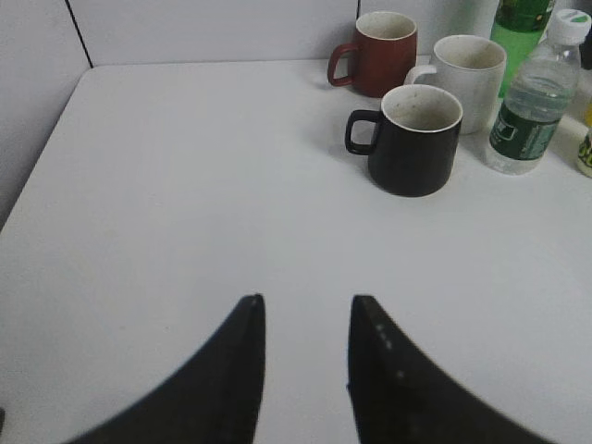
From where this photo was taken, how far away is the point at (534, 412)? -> Close to 332 millimeters.
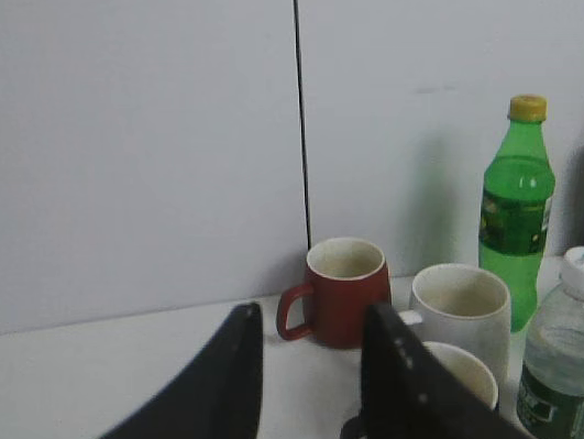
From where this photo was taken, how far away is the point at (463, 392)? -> Close to 84 millimeters.
